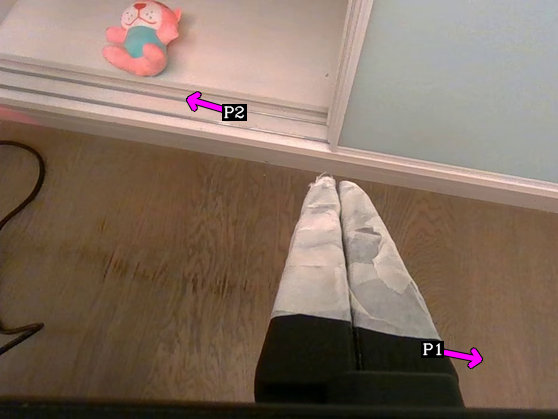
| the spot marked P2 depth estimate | 0.801 metres |
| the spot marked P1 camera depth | 0.676 metres |
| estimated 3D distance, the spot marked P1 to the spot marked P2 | 0.772 metres |
